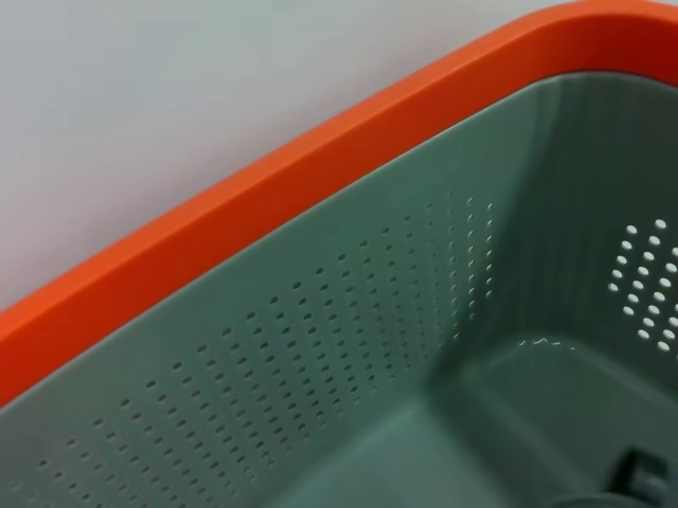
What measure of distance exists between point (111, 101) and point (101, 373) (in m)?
0.08

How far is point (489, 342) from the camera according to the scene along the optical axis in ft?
1.12

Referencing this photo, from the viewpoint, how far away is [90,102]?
0.597 ft

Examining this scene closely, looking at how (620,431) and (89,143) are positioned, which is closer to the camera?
(89,143)

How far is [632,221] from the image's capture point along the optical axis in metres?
0.27

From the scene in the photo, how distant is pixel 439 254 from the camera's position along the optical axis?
27.5 cm

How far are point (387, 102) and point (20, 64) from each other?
4.19 inches

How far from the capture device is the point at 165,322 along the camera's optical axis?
205mm

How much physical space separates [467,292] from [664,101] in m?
0.12

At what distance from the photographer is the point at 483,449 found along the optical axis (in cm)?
32.1

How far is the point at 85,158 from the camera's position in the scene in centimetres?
19.1

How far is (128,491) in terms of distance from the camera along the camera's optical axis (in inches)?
9.60

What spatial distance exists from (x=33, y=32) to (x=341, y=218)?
109 mm

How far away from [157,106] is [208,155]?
2.6 cm

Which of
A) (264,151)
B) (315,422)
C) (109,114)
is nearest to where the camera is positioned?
(109,114)

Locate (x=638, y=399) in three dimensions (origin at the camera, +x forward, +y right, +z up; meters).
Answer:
(0.322, 0.151, -0.070)

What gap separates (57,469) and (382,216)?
0.14 m

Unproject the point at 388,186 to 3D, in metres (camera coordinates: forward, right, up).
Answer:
(0.229, 0.020, 0.026)

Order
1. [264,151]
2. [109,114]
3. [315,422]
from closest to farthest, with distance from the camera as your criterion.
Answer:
1. [109,114]
2. [264,151]
3. [315,422]

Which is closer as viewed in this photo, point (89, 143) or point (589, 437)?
point (89, 143)

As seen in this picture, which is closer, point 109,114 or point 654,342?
point 109,114

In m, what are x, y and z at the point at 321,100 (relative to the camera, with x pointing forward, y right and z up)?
(0.226, -0.004, 0.056)

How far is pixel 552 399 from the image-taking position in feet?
1.08
